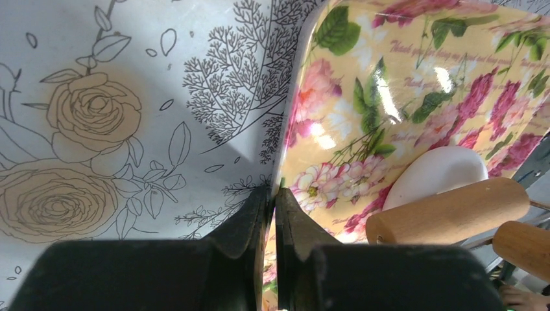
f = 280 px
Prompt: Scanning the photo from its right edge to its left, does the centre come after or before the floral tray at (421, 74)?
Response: after

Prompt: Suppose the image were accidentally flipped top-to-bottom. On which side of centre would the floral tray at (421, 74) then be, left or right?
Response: right

